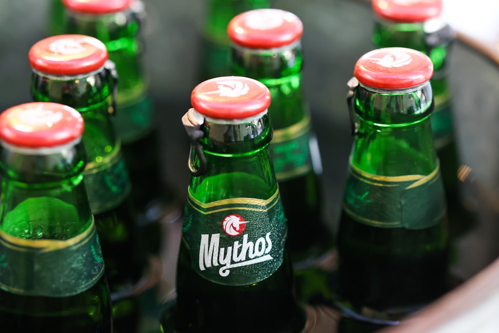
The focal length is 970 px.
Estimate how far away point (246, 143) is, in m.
0.352
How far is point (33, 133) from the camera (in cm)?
33.0
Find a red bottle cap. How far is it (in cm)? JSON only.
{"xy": [230, 97], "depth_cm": 34.9}
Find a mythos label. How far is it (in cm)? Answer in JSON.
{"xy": [235, 238], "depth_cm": 36.3}
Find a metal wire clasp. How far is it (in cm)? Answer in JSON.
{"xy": [194, 137], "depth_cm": 34.5}
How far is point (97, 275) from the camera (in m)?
0.366
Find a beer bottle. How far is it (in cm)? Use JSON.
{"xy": [289, 125], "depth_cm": 43.4}
